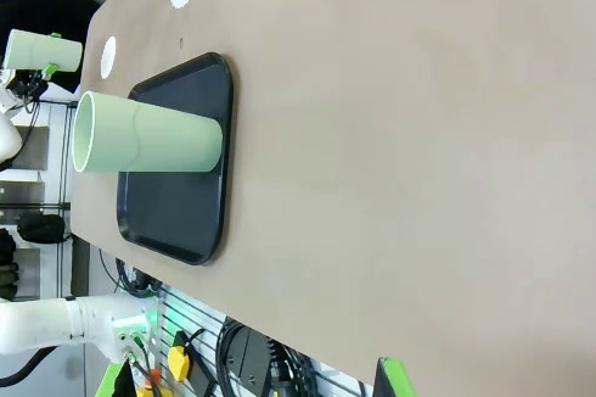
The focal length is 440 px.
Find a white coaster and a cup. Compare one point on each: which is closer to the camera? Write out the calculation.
White coaster: at (178, 0), depth ≈ 60.1 cm
Cup: at (122, 134), depth ≈ 42.1 cm
Depths: 42.1 < 60.1
Closer: cup
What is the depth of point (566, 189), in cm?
21.2
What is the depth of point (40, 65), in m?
0.800
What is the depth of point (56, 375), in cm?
426.4
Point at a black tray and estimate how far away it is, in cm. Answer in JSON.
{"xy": [170, 211], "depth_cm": 61.4}
